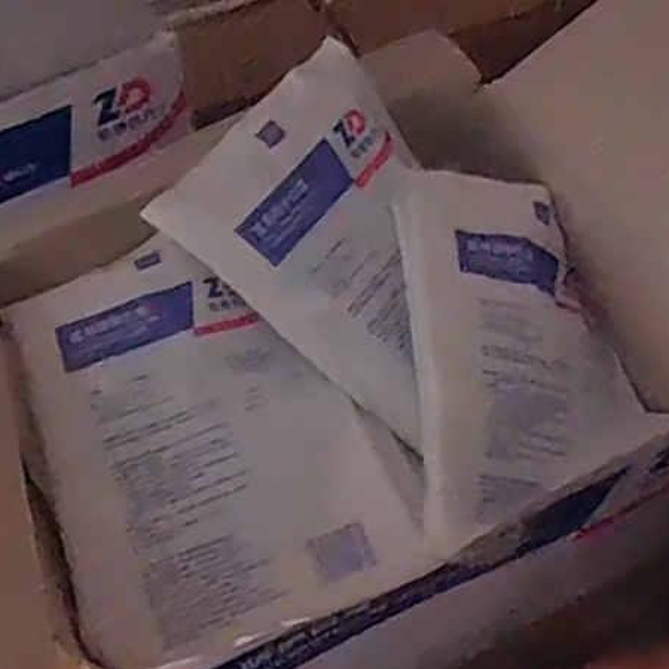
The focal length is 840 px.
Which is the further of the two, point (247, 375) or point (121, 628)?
point (247, 375)

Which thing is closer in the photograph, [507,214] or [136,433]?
[136,433]

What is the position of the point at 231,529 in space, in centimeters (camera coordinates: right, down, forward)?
(-4.0, 7.6, 32.6)

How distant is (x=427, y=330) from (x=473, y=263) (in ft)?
0.150

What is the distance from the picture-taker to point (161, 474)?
33.3 cm

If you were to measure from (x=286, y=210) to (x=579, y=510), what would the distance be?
0.170 metres

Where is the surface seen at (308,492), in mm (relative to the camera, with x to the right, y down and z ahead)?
(-10, 63, 333)

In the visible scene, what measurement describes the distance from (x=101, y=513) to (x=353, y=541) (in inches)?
3.87

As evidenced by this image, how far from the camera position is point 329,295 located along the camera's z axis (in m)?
0.353

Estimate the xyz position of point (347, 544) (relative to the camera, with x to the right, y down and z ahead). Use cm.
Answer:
(0.5, 8.1, 32.3)

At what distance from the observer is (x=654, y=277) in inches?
15.14

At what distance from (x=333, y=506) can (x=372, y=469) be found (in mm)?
22

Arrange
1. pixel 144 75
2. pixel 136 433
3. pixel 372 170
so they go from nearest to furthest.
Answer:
1. pixel 136 433
2. pixel 372 170
3. pixel 144 75

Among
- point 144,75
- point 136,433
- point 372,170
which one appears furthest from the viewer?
point 144,75

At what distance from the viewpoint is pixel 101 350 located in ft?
1.154

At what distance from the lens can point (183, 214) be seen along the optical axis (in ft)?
1.143

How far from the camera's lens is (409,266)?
0.358 metres

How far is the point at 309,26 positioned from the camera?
739mm

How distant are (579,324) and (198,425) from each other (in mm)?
182

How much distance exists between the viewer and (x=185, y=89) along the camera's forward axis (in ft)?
1.549

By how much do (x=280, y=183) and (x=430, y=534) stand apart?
0.524ft

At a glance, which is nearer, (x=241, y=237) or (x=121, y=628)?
(x=121, y=628)

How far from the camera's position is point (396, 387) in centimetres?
35.2
